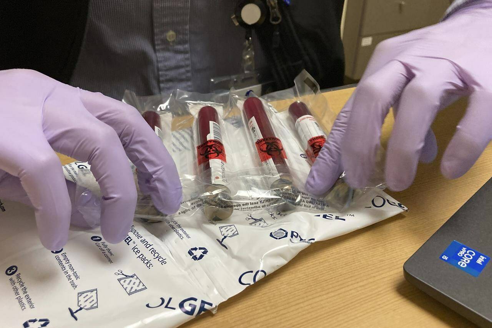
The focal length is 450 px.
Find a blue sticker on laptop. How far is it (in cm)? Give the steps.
Location: (465, 258)
Edge pixels: (444, 250), (484, 266)
Apparent span = √((484 - 444)² + (266 - 250)²) = 43 px
Physical span ≈ 2.8 cm
Distance = focal length · physical span / apparent span = 450 · 2.8 / 43 = 29.3 cm
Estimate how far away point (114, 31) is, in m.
0.48
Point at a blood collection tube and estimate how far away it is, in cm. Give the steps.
Location: (213, 166)
Edge pixels: (206, 106), (219, 220)
Apparent span = √((219 - 206)² + (220 - 106)²) = 115 px
Physical span ≈ 9.4 cm
Distance = focal length · physical span / apparent span = 450 · 9.4 / 115 = 36.8 cm
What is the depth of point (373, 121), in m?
0.33
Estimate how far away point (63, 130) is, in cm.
30.2
